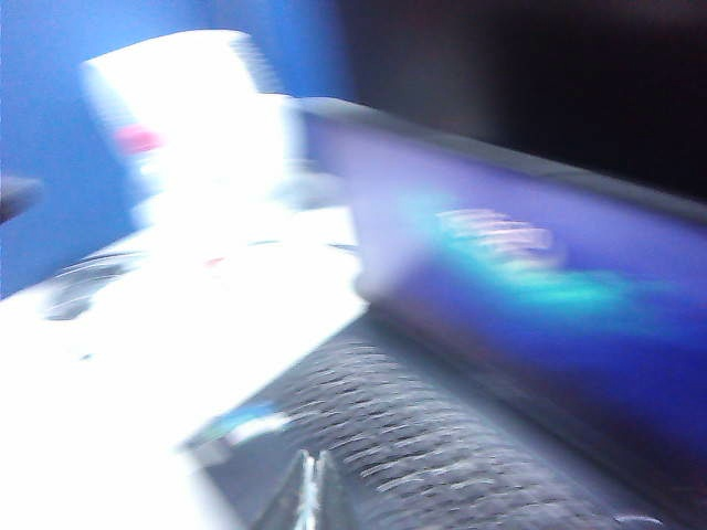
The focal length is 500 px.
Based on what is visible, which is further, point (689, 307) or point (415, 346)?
point (415, 346)

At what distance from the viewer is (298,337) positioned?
21.43 inches

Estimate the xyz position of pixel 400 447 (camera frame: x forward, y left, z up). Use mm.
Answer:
(418, -34, -153)

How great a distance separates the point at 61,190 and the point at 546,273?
62.5 centimetres

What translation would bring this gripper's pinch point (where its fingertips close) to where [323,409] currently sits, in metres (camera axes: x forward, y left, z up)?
(0.364, 0.025, -0.096)

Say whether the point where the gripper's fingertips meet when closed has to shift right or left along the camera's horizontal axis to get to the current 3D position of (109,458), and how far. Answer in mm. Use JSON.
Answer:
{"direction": "left", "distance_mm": 215}

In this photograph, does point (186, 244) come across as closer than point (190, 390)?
No

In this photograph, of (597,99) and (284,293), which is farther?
(284,293)

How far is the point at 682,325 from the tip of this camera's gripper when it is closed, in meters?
0.25

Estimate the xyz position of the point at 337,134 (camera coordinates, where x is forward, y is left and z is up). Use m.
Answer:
(0.404, 0.018, 0.104)

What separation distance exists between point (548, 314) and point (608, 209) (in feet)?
0.31

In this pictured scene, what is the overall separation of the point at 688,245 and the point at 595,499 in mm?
217

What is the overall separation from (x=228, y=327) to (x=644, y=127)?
1.454 ft

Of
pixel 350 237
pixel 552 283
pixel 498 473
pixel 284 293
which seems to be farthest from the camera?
pixel 284 293

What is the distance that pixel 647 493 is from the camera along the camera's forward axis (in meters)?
0.35

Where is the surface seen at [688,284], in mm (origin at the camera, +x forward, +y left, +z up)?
(251, -164, -10)

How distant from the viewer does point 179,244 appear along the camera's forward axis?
2.132ft

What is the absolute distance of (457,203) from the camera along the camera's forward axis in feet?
1.12

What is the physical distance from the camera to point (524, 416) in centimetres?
41.5

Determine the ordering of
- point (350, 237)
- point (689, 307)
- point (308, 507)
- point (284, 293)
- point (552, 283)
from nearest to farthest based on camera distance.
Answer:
point (308, 507), point (689, 307), point (552, 283), point (350, 237), point (284, 293)

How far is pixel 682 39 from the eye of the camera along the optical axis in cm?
30.7

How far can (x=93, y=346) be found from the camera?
57.5cm

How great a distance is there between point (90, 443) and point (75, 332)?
6.92 inches

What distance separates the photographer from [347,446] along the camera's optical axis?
0.43 m

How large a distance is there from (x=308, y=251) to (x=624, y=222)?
18.15 inches

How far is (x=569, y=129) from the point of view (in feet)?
1.31

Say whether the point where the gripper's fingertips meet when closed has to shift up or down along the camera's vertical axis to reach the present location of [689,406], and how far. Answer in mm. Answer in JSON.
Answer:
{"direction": "down", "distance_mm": 45}
